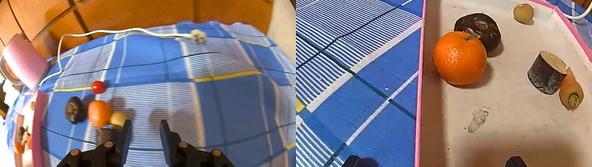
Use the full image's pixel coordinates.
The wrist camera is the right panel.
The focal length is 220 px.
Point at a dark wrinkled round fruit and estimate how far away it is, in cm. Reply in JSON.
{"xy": [480, 29], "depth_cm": 18.3}
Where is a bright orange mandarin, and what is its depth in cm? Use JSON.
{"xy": [458, 58], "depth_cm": 14.5}
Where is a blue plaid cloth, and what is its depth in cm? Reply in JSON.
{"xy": [310, 49], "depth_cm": 16.9}
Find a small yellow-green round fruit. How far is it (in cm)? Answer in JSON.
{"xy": [523, 13], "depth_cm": 24.7}
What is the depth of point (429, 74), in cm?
16.6
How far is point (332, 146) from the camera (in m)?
0.121
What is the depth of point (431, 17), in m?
0.216
